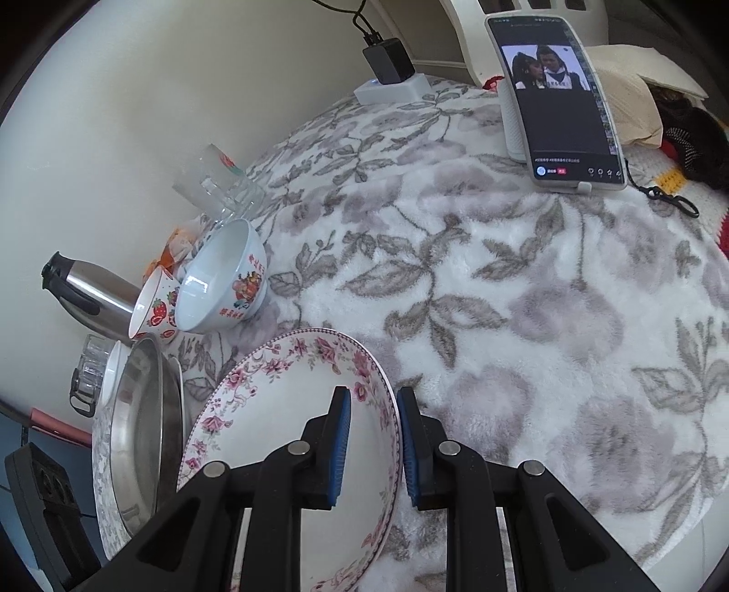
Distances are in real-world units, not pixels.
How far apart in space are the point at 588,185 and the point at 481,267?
0.331 ft

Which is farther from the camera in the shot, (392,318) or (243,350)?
(243,350)

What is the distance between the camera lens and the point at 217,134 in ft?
1.354

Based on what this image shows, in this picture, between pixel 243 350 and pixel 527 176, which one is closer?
pixel 527 176

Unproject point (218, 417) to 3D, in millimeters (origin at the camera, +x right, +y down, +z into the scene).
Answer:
(-120, 77, 190)

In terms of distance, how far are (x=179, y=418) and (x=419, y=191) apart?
0.274 m

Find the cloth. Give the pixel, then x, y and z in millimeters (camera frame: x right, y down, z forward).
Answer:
(523, 318), at (82, -1, 134)

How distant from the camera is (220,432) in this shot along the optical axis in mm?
186

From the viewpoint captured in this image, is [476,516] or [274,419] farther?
[274,419]

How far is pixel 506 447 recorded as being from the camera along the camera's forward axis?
0.113 meters

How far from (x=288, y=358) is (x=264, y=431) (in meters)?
0.058

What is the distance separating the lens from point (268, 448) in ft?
0.566

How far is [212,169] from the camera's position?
0.271m

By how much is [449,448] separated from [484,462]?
0.012m

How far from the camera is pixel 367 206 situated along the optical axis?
226mm

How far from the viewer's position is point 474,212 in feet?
0.568

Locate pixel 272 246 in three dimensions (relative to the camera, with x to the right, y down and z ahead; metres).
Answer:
(-0.101, -0.078, 0.274)

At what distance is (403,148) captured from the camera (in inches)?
9.63

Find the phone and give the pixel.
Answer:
(560, 105)
